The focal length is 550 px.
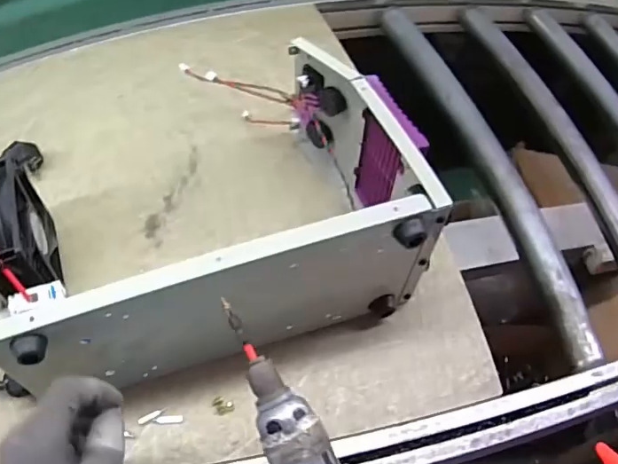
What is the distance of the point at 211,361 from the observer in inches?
18.62

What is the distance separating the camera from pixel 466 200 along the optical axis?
130.6 cm

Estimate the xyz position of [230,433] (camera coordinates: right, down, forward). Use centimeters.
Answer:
(-6.2, 16.8, 43.2)

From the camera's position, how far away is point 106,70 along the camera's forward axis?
27.34 inches

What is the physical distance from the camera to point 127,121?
0.632 metres

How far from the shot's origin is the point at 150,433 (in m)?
0.424

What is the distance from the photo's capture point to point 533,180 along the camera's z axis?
1178mm

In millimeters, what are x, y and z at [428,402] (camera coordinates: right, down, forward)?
(111, 144, 461)

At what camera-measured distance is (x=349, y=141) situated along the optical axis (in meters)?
0.526

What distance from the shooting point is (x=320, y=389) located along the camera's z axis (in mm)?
460

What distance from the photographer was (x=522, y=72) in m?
0.773

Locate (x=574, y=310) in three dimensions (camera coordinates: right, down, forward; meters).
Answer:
(0.295, 0.067, 0.544)
